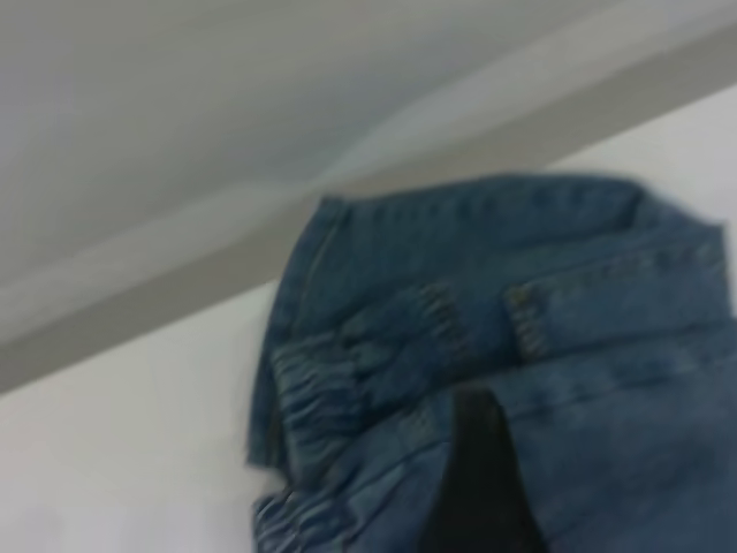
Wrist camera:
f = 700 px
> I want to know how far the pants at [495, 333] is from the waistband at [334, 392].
about 10.2cm
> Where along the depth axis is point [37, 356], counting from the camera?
about 44.4cm
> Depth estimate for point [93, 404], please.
about 43.1cm
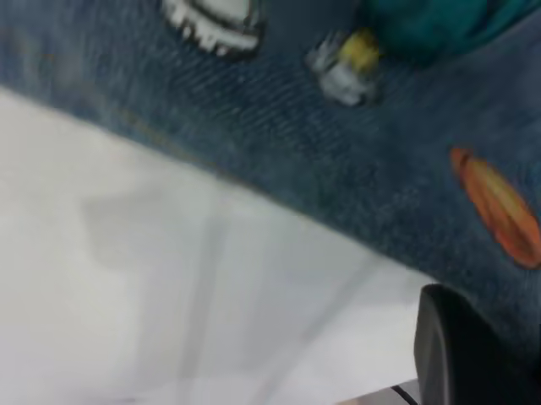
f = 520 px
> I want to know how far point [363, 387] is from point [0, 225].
about 13.7cm
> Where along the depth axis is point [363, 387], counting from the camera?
about 19.8cm
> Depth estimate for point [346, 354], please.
about 18.9cm
